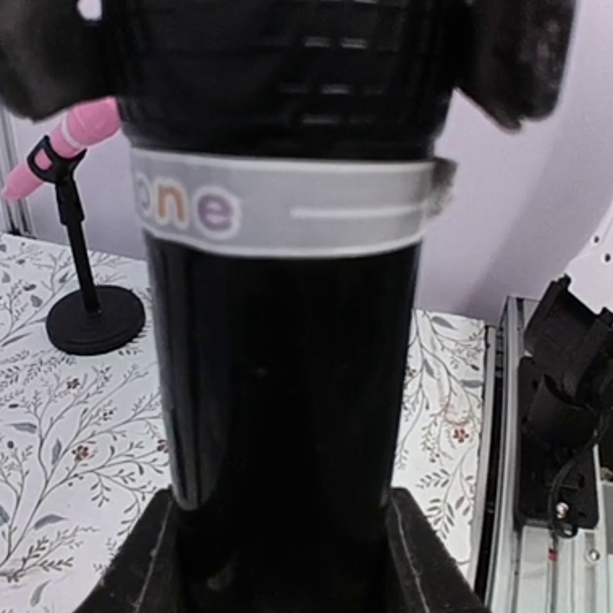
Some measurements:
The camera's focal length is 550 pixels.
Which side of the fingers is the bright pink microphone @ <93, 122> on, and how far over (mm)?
left 153
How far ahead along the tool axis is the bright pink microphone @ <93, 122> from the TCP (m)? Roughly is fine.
0.36
